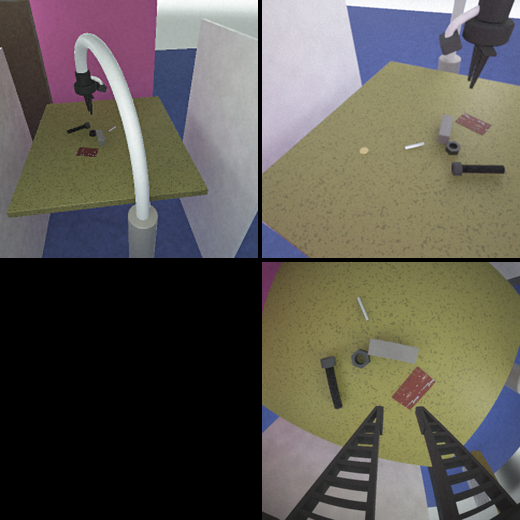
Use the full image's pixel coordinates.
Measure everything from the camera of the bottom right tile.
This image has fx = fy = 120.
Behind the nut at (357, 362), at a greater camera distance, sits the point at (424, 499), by six inches.
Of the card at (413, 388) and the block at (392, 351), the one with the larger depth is the card.
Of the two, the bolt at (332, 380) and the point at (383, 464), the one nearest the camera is the bolt at (332, 380).
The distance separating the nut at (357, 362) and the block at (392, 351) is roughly three inches.
